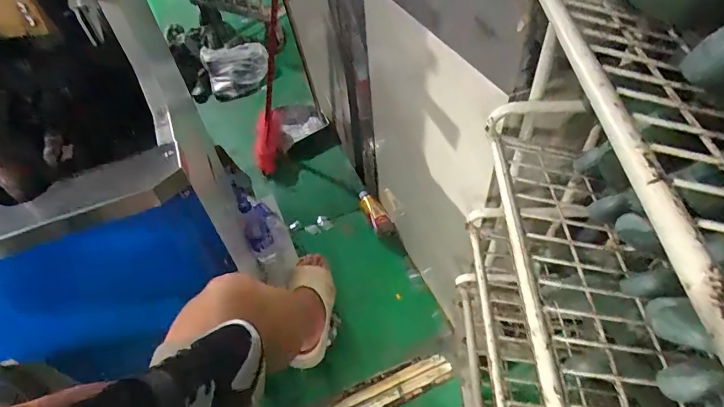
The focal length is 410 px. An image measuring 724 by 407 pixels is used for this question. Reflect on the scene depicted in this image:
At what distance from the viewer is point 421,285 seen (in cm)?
127.0

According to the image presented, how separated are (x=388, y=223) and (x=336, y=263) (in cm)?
21.5

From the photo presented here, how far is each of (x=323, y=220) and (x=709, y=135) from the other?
120.9 centimetres

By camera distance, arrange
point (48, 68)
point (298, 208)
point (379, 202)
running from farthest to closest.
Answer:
point (298, 208), point (379, 202), point (48, 68)

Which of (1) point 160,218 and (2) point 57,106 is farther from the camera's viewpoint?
(2) point 57,106

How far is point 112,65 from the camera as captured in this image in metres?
0.651

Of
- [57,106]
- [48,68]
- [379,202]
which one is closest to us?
[48,68]

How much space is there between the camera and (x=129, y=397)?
35.2 cm

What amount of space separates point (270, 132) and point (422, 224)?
0.666 metres

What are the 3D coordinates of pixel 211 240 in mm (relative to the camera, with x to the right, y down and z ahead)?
(-233, 57, 639)

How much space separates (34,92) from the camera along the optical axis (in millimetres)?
705

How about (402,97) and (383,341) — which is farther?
(402,97)

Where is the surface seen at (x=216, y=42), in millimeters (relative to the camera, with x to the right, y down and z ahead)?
(-567, -627, 1606)

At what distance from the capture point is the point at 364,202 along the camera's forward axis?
1.419 m

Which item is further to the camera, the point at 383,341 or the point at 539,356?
the point at 383,341

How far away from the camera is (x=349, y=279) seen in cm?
127.0

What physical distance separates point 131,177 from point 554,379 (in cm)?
51.4

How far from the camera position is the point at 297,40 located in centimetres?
151.2

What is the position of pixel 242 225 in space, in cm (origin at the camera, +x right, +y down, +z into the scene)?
(-31.2, 5.7, 108.1)

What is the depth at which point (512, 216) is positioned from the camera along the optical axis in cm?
49.8

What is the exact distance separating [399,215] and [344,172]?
299 mm

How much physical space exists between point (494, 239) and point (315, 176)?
0.904 metres

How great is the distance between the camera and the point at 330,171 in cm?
153.5
